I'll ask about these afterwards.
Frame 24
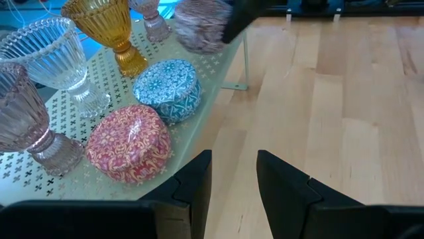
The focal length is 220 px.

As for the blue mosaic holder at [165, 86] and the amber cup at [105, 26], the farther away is the amber cup.
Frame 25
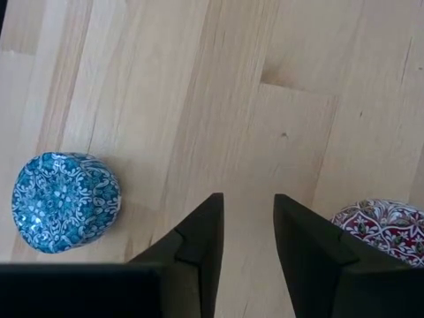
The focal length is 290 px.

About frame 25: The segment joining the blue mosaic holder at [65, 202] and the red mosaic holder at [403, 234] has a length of 17.0 centimetres.
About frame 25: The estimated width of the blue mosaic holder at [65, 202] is 6.5 centimetres.
